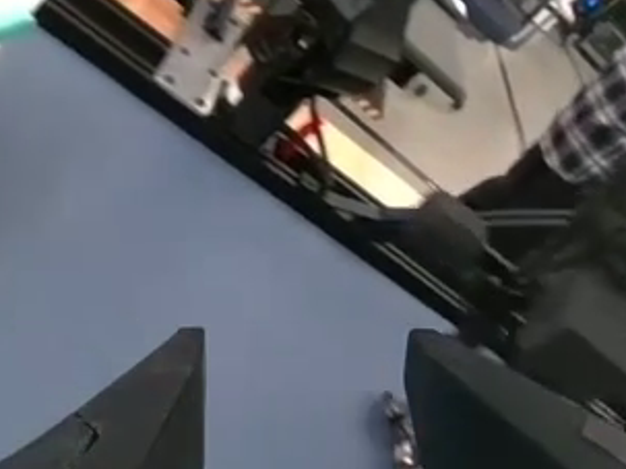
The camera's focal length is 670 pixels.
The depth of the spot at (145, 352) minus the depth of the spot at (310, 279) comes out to -15.3 cm.
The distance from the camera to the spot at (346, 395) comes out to 48.6 cm.
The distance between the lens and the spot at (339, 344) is 51.4 cm.
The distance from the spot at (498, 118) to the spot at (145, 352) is 390.6 cm.
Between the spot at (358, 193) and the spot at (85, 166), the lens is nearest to the spot at (85, 166).
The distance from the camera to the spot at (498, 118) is 403.5 cm.
